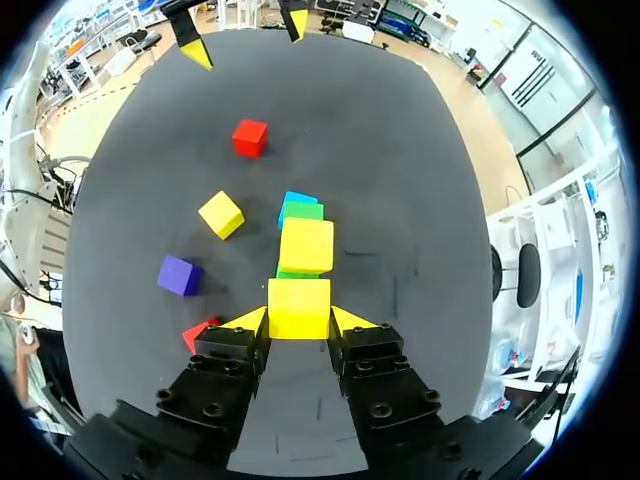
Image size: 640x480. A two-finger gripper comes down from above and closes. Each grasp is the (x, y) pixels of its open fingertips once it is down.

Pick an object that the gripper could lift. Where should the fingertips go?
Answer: [[231, 138], [272, 147]]

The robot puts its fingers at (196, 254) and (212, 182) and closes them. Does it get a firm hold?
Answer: No

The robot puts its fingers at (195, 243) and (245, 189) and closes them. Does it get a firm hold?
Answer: Yes

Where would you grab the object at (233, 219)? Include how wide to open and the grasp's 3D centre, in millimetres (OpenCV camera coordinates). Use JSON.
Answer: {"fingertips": [[225, 261], [229, 182]], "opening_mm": 83, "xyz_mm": [-80, -13, 200]}

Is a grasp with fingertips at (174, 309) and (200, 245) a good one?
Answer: Yes

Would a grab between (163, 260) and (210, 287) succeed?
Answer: Yes

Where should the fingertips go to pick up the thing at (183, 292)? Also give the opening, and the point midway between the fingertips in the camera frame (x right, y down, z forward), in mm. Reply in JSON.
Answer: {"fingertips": [[156, 266], [216, 286]], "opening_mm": 71, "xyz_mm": [-119, 42, 178]}

